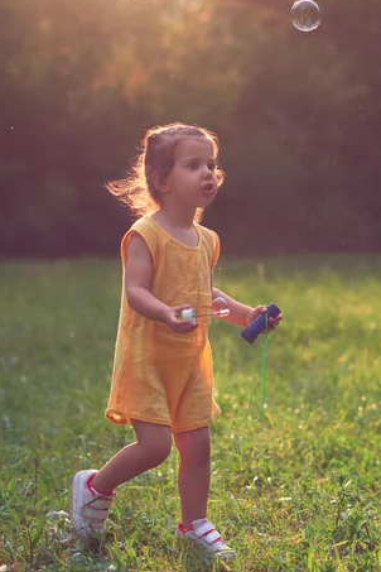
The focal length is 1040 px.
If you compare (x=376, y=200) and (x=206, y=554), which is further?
(x=376, y=200)

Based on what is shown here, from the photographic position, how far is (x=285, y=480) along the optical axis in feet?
13.0

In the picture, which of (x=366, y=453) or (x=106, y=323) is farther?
(x=106, y=323)

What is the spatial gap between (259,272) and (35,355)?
5157 mm

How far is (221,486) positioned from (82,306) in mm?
5845

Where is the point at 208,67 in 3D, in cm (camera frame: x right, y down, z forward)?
(32, -381, 1819)

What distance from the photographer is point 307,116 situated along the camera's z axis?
1459cm

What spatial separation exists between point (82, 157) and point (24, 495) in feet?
46.4

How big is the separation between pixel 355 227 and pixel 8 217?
6028 millimetres

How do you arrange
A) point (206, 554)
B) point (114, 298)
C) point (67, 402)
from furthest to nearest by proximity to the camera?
point (114, 298) > point (67, 402) > point (206, 554)

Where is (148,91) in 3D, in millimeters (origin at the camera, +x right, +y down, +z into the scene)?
(-714, -3286, 17625)

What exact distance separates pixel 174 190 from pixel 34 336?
15.6 ft

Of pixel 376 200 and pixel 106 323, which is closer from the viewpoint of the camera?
pixel 106 323

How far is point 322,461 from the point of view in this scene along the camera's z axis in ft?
13.9

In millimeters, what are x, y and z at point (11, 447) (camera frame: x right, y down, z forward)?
(-794, 719, 4638)

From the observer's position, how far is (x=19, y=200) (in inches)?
700

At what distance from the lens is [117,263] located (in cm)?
1516

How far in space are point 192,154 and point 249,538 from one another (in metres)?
1.24

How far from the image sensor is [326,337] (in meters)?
7.49

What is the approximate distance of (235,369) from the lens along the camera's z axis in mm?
6205

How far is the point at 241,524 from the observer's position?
3.52 m

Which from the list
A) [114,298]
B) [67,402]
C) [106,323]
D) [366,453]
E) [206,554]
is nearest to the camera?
[206,554]

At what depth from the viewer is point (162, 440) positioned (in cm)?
323
